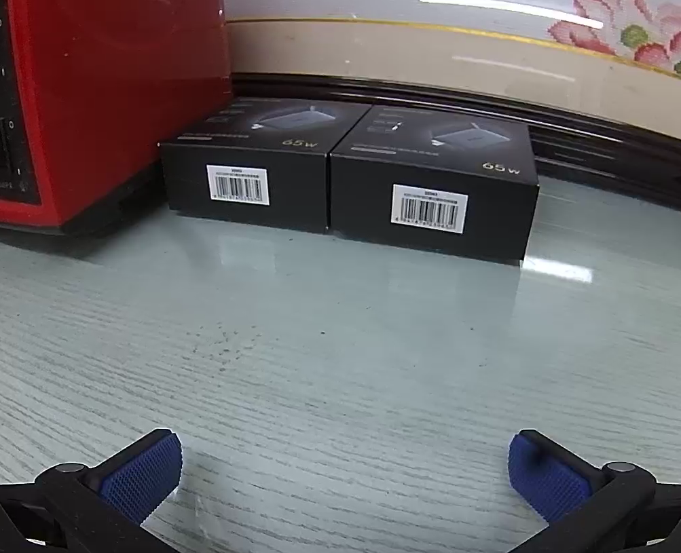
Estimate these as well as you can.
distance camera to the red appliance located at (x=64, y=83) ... 21 cm
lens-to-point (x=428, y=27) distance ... 34 cm
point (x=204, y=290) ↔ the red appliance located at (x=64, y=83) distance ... 13 cm
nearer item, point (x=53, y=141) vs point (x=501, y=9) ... point (x=53, y=141)
